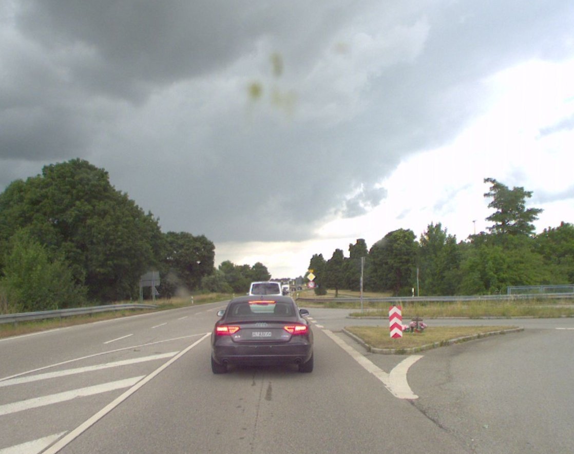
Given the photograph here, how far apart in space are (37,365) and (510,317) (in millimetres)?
20833

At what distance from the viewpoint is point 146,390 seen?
23.9 ft

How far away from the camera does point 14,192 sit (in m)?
41.5

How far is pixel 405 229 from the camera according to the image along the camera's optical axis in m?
66.7

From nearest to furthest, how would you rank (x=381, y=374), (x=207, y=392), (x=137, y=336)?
(x=207, y=392), (x=381, y=374), (x=137, y=336)

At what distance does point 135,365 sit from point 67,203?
30.6 meters

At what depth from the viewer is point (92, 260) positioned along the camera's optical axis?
118 ft

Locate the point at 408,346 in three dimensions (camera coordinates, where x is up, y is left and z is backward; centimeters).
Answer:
(-279, -280, -1154)

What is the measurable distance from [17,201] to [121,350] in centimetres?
3445

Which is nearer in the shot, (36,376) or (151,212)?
(36,376)

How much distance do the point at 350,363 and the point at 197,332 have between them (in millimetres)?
9152

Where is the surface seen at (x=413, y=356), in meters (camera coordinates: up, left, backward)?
(-2.75, -2.68, -10.58)

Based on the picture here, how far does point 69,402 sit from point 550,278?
37.2 metres

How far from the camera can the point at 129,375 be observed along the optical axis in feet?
28.0

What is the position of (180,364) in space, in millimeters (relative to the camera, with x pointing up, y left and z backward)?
(-2753, 2184, -9754)

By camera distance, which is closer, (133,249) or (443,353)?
(443,353)

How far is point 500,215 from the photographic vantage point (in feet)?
135

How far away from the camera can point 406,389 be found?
7198mm

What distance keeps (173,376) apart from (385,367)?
3.92 metres

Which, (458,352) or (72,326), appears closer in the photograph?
(458,352)

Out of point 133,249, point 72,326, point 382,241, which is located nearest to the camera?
point 72,326

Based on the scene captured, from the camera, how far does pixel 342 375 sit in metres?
8.42

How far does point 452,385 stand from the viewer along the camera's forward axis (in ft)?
24.2
